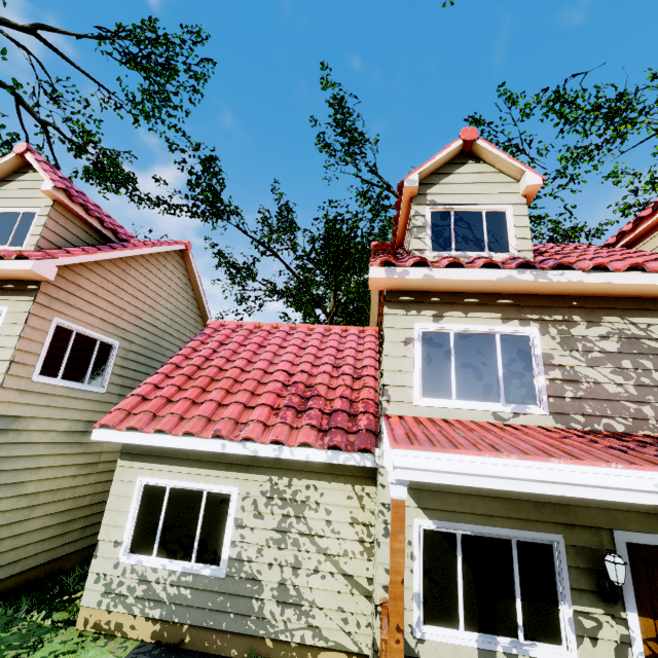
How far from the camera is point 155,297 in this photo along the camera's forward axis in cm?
1047

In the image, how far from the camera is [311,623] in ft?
17.2

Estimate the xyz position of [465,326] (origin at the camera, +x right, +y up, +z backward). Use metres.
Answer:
(2.31, 0.04, -5.57)

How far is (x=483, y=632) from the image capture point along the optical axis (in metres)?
4.32

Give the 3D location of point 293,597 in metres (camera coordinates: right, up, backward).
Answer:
(-0.58, -4.40, -5.38)

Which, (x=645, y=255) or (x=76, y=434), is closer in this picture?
(x=645, y=255)

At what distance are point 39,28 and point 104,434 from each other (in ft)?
79.1

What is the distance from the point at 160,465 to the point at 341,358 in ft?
14.6

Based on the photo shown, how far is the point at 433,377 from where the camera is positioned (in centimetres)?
542

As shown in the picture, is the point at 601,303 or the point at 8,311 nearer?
the point at 601,303

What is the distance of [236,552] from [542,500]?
4.94 meters

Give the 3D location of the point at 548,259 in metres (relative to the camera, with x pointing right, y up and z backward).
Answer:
(3.71, 1.17, -5.56)

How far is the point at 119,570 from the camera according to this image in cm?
580

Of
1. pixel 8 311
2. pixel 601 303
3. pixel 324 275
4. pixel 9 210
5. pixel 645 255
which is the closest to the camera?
pixel 601 303

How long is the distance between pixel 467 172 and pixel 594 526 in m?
6.23

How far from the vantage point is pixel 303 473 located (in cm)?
597

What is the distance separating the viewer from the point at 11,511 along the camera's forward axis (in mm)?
6488

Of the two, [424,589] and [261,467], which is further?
[261,467]

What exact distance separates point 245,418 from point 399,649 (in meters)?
4.19

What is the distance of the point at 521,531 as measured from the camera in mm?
4574

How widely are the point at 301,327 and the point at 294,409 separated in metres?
3.81

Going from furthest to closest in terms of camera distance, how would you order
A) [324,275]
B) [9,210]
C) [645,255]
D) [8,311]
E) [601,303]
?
[324,275]
[9,210]
[8,311]
[645,255]
[601,303]

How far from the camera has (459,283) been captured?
5457 mm
